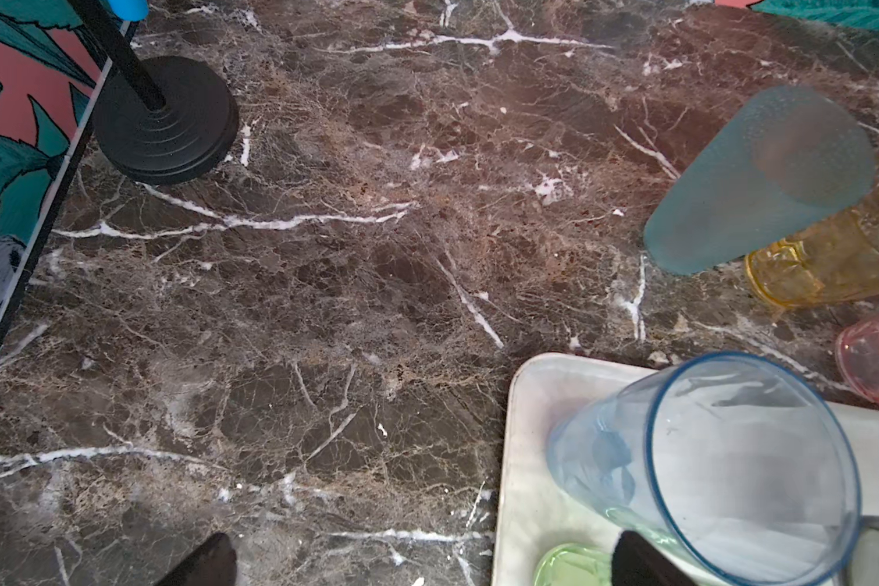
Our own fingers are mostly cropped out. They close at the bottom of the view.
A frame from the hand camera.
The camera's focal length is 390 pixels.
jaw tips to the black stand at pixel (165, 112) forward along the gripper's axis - 298 millimeters
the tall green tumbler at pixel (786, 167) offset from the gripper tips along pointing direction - 173 millimeters
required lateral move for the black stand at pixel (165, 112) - Left
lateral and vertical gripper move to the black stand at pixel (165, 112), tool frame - Left: 208 millimeters, up: 93 millimeters
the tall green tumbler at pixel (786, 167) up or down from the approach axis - Up
